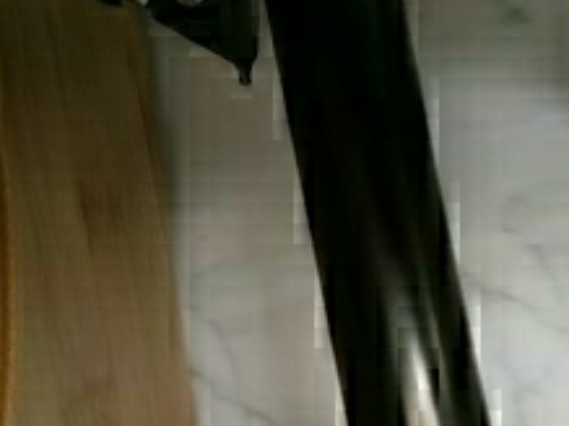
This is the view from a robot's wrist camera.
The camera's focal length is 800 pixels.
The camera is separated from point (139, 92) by 7.9 inches.
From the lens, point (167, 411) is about 7.2 inches away.
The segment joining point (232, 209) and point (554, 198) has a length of 3.3 inches.
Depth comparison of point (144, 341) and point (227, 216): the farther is point (227, 216).
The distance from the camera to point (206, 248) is 8.5 inches.
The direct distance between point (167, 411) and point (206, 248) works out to 2.0 inches.
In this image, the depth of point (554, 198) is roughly 8.0 inches.
